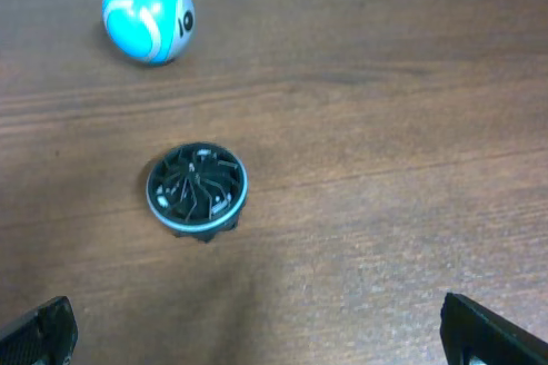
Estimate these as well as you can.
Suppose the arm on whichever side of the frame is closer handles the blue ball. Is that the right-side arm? No
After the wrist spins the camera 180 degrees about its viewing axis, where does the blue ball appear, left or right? Right
